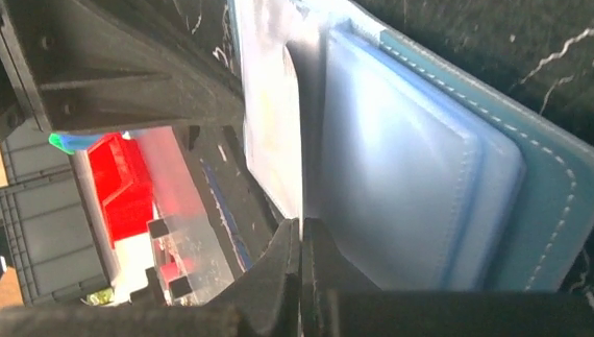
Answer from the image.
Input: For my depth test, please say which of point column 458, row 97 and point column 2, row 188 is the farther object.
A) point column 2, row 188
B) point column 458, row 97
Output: A
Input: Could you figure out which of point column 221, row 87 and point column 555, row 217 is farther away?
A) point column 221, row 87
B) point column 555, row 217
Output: A
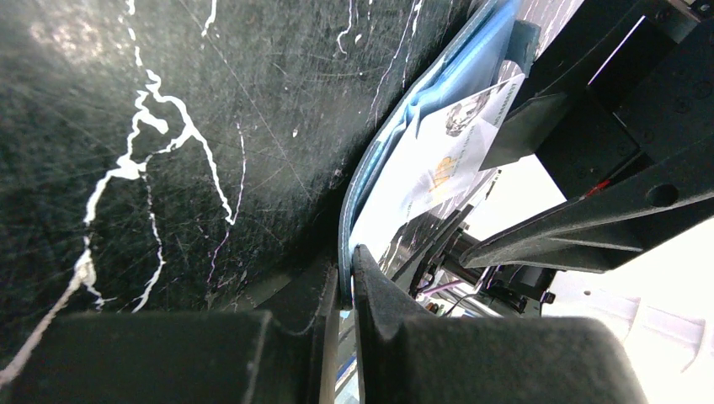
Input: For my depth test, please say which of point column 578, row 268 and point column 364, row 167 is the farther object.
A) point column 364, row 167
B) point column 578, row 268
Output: B
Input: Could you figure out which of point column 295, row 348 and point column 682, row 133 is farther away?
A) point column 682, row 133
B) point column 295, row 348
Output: A
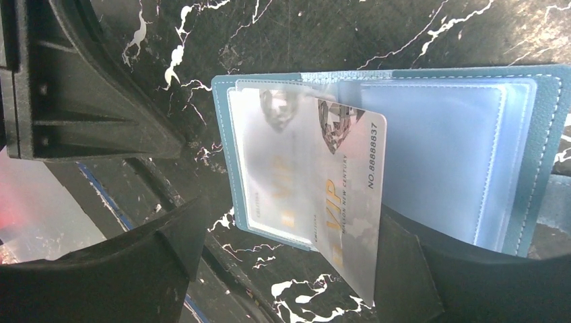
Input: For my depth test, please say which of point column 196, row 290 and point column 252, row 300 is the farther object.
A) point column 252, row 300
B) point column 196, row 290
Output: B
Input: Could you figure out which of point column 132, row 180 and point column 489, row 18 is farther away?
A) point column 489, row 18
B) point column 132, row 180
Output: B
